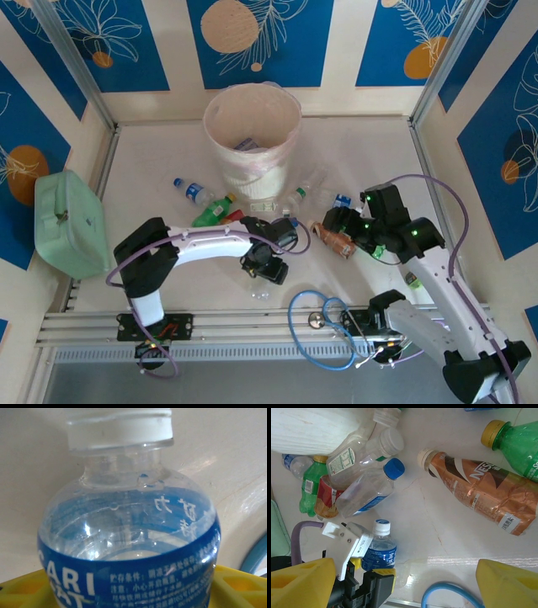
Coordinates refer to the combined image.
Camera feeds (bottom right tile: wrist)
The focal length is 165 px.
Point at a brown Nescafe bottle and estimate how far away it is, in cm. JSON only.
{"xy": [479, 495], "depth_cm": 17.3}
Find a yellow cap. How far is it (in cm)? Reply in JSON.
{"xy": [492, 434], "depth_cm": 18.1}
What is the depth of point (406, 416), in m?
0.276
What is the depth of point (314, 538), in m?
0.513
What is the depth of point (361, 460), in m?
0.275
